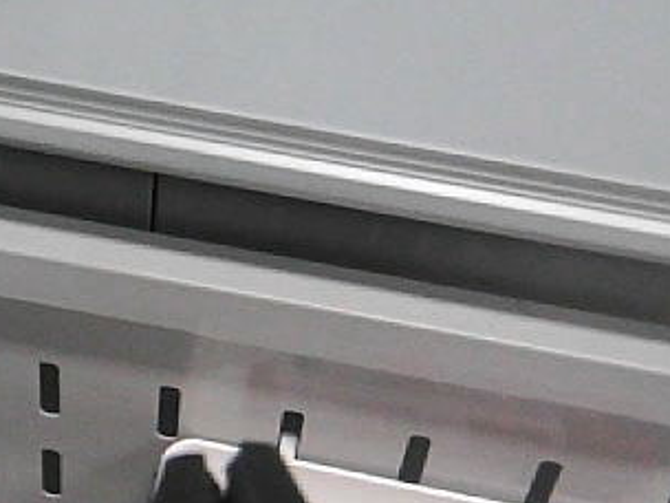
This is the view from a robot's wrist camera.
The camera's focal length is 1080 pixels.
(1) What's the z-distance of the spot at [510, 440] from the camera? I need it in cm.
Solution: 34.4
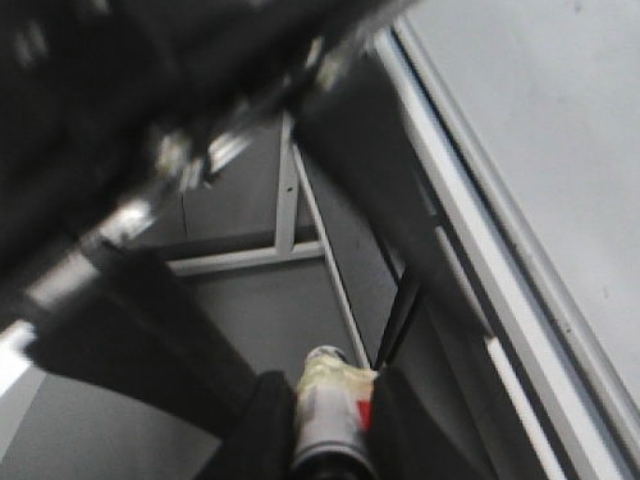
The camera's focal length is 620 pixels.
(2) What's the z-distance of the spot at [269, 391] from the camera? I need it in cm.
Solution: 10.2
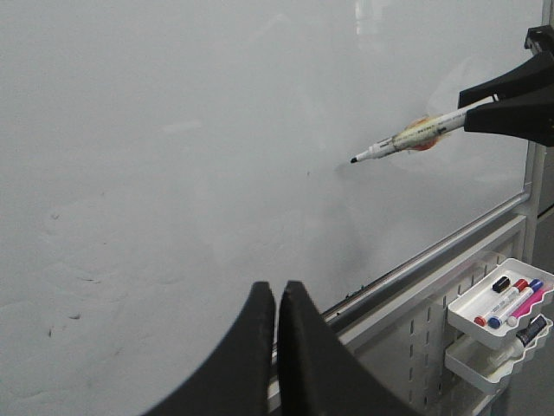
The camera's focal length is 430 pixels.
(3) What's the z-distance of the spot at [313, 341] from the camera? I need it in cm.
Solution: 8.2
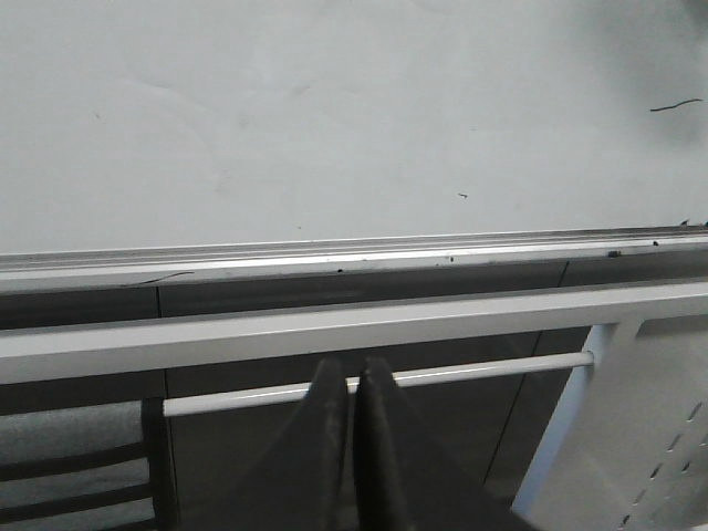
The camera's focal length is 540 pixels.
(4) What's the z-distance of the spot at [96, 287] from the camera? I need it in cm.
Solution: 25.5
